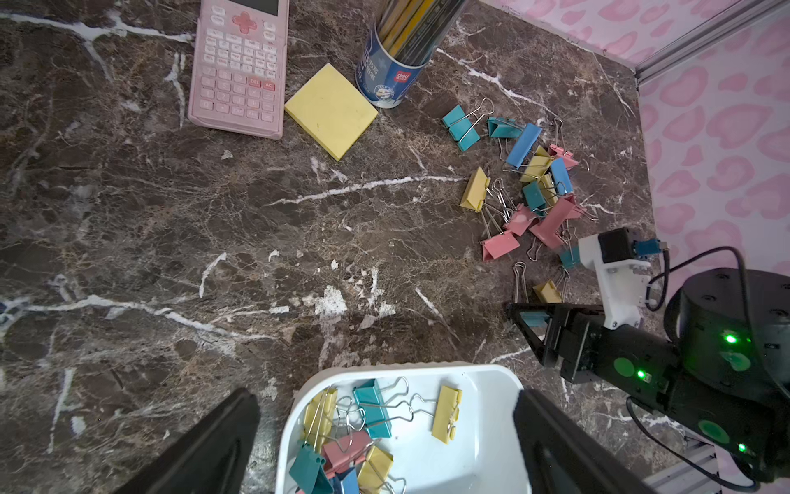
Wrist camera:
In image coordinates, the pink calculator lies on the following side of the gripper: left.
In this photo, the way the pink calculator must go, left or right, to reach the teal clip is right.
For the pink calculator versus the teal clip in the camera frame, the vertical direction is up.
